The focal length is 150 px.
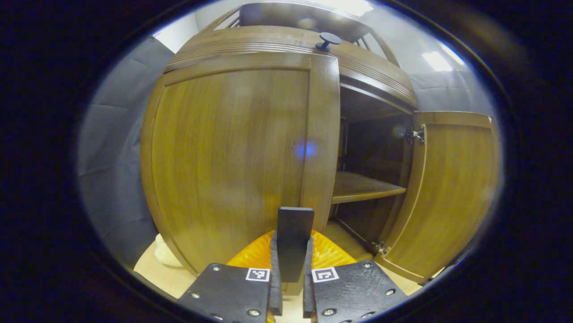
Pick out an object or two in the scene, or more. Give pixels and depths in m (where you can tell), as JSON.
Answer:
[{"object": "knob", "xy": [328, 40]}, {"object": "flat handle", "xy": [293, 242], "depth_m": 0.107}, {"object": "shoe cabinet", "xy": [233, 148], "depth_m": 0.114}]

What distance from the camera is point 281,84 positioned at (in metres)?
0.107

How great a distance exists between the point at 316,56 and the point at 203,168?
0.531ft

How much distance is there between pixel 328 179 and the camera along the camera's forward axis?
0.121 meters

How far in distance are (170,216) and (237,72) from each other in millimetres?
196

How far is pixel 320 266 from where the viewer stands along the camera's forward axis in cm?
7.1

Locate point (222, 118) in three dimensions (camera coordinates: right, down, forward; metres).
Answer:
(-0.055, -0.045, 0.110)

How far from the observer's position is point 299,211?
0.346 ft

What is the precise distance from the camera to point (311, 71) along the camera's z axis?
0.105 meters

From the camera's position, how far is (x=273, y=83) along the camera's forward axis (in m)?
0.107

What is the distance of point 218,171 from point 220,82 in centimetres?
9.4

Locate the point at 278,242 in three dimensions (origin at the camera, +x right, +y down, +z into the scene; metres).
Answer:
(-0.006, 0.077, 0.106)

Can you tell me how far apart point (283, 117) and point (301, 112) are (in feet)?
0.052

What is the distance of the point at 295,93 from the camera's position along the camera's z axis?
0.109m

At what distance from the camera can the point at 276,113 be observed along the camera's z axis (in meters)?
0.112
